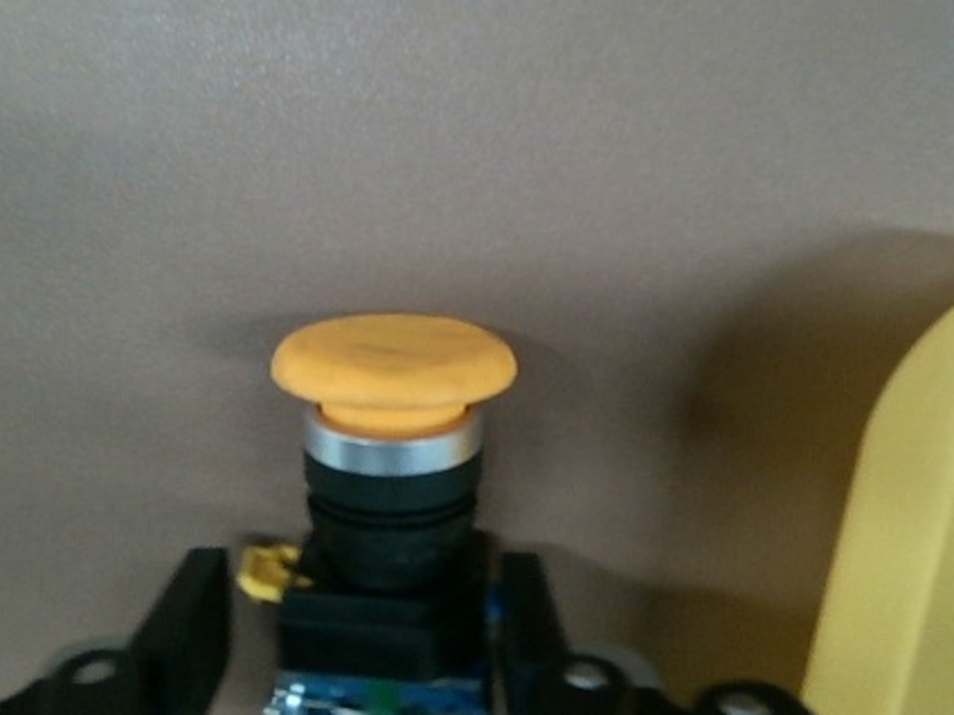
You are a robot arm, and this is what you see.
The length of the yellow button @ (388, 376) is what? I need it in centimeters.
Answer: 3.8 centimeters.
